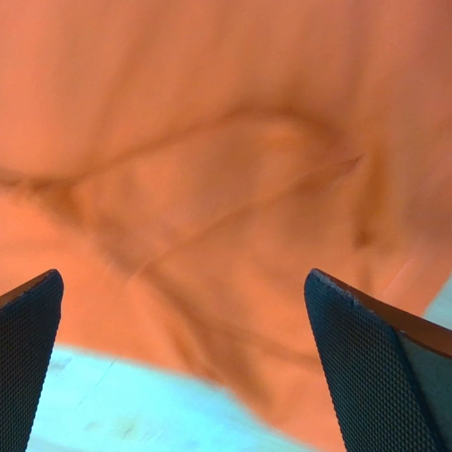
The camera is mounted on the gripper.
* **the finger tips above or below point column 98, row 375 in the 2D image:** above
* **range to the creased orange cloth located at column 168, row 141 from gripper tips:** 9.3 cm
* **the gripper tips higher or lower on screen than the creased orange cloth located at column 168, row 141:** lower
